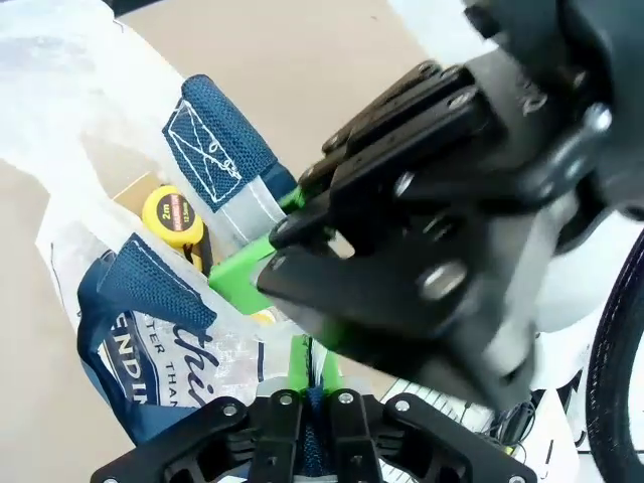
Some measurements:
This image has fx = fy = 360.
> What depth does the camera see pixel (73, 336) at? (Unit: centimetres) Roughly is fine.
Its depth is about 30 cm.
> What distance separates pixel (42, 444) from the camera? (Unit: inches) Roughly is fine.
Looks like 10 in.
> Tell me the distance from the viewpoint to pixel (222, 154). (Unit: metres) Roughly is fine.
Depth: 0.12 m.
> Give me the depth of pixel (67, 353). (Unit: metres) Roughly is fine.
I'd estimate 0.29 m.
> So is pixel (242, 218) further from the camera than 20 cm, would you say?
No
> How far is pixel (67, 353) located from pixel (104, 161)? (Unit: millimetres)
approx 202 mm
